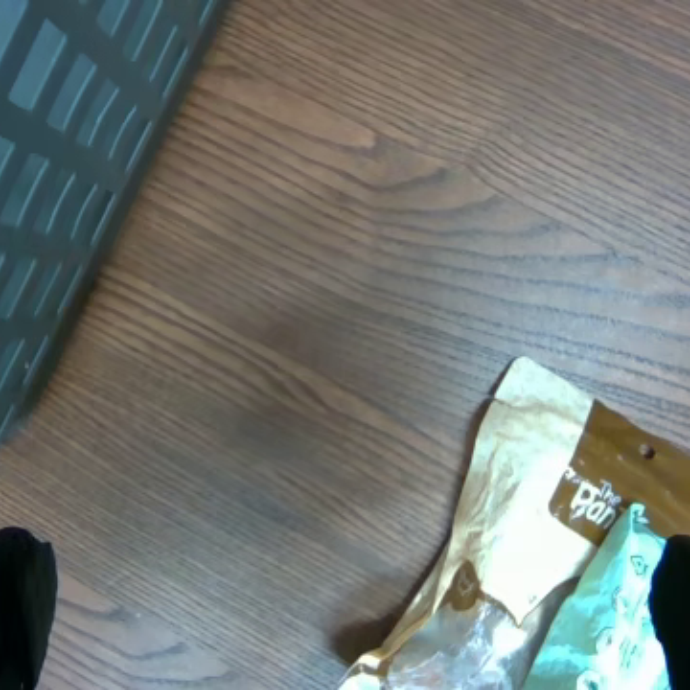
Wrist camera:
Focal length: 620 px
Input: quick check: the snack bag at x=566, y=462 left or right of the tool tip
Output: That's right.
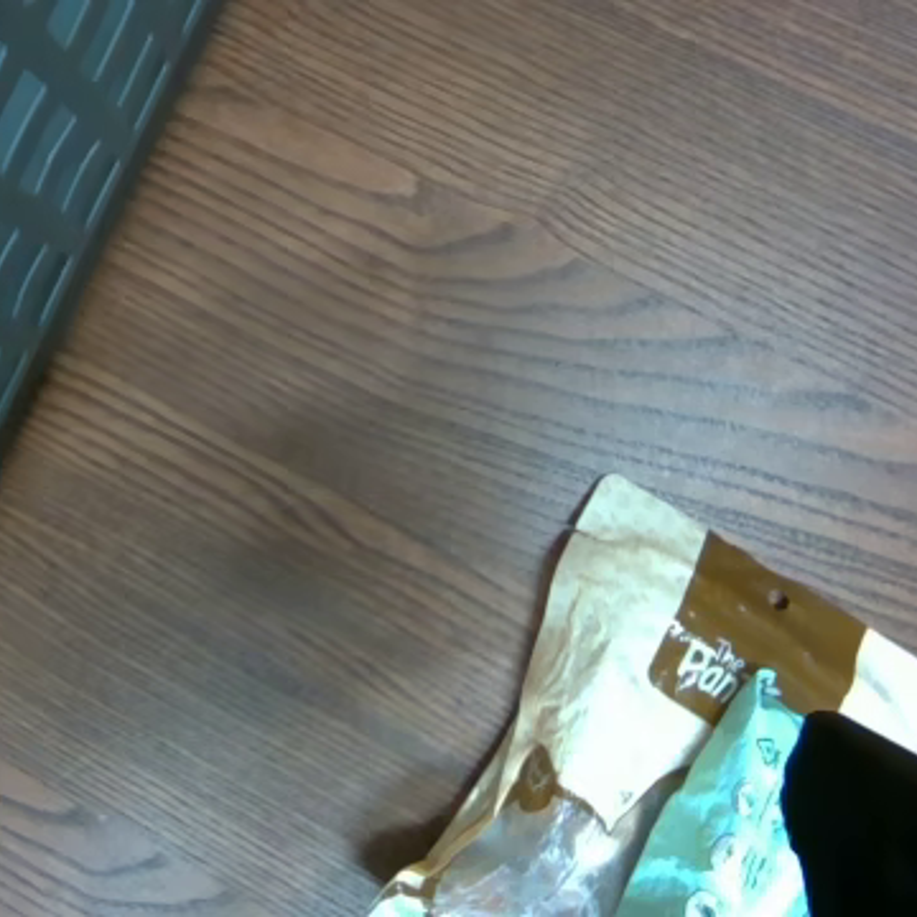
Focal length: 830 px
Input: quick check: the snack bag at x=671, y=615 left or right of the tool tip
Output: That's right.
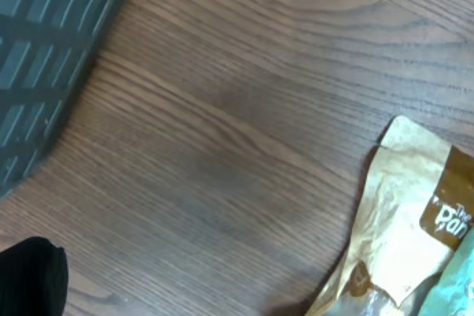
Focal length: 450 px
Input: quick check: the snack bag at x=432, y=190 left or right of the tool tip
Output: That's right.
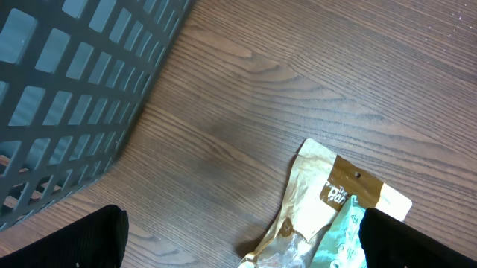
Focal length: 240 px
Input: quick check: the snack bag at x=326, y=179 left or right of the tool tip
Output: That's right.
